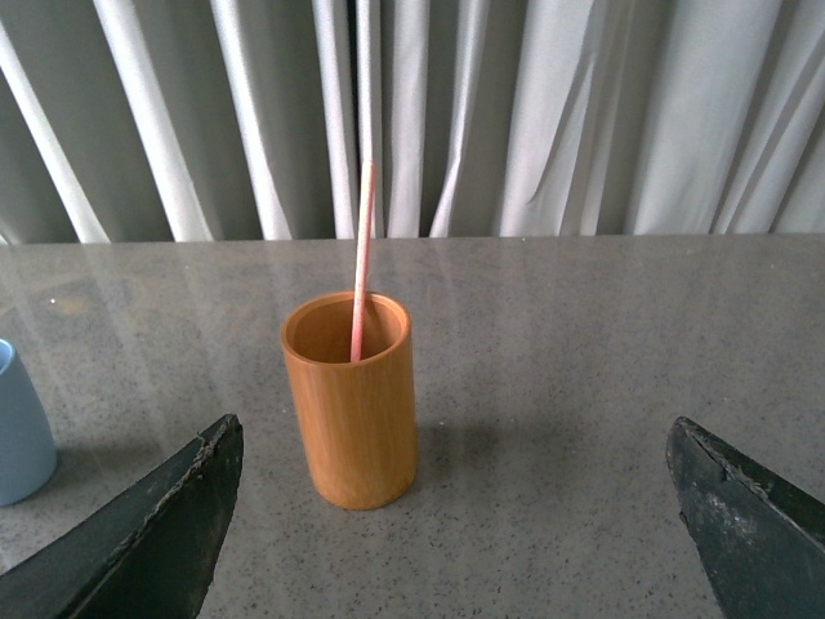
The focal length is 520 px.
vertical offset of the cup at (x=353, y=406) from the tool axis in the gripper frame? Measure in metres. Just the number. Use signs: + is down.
0.128
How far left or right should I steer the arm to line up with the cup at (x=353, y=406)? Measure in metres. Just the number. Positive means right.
-0.043
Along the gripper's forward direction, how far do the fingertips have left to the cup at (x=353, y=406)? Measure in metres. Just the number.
0.158
